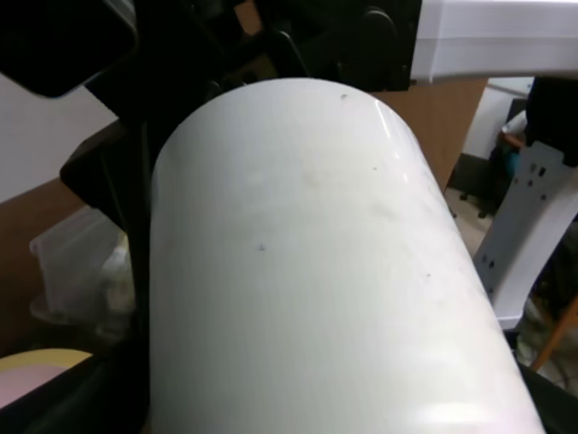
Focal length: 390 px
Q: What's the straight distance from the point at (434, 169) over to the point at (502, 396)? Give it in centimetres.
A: 96.0 centimeters
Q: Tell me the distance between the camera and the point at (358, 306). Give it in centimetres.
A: 6.2 centimeters
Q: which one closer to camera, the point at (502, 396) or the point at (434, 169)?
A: the point at (502, 396)
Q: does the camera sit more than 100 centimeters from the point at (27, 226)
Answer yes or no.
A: no
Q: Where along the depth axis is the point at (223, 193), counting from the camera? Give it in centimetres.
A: 8.0 centimeters
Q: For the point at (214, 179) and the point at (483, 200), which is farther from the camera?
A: the point at (483, 200)
